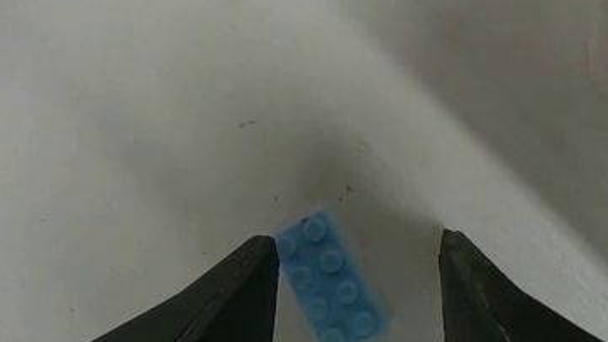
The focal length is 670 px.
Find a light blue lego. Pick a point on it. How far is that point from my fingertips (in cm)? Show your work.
Where the fingertips would meet: at (357, 249), depth ≈ 14.9 cm
Light blue lego: at (336, 286), depth ≈ 15.5 cm
Forward = object depth − fingertip depth = 15.5 − 14.9 = 0.6 cm
Right of the fingertips ≈ -0.5 cm
Down from the fingertips ≈ 1.0 cm
Distance = √(forward² + right² + down²) = √(0.6² + (-0.5)² + 1.0²) = 1.3 cm
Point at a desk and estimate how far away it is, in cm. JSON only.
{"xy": [58, 5], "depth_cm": 16.8}
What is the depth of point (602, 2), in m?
0.15
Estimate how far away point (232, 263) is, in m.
0.13
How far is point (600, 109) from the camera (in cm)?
14.9
